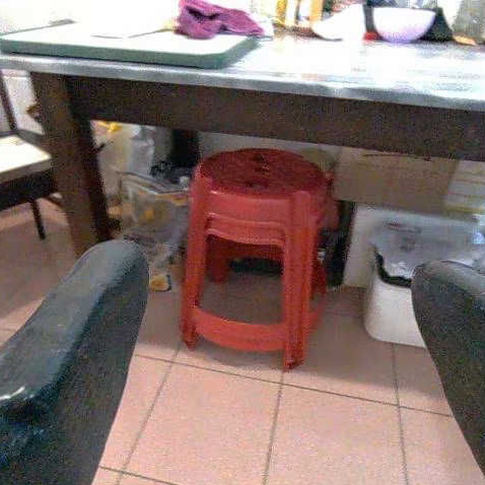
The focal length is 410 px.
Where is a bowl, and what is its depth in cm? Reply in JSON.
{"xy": [398, 24], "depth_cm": 97.6}
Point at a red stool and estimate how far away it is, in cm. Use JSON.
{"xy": [260, 200], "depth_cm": 85.2}
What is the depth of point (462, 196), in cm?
116.0
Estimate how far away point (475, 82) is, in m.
0.642
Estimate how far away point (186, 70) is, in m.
0.623
